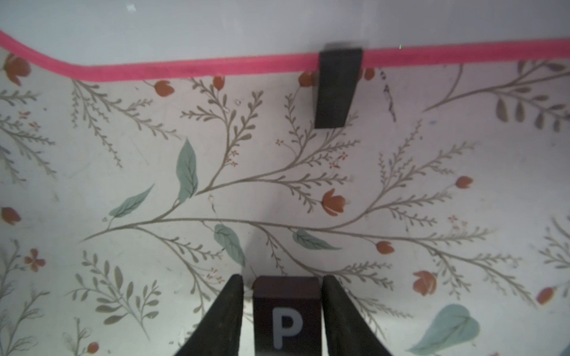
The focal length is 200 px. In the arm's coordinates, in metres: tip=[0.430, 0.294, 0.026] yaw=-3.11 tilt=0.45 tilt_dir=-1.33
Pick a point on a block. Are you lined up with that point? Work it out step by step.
Block: pixel (286, 297)
Where the gripper would land: (283, 289)
Offset right in the picture ~ 0.002 m
Offset up in the picture ~ 0.004 m
Picture right, in the arm's axes = (cos(yaw), sin(yaw)) = (cos(-3.11), sin(-3.11)) = (-1.000, -0.032)
Picture up, in the arm's axes = (-sin(yaw), cos(yaw)) = (0.032, -1.000)
Move = offset right * picture right + offset up * picture up = 0.002 * (-1.000, -0.032) + 0.004 * (0.032, -1.000) = (-0.002, -0.004) m
Goal = tip + move = (0.430, 0.294) + (-0.002, -0.004) = (0.428, 0.290) m
Distance to move = sqrt((-0.002)**2 + (-0.004)**2) = 0.004 m
Lined up (within 0.02 m)? 0.004 < 0.02, so yes
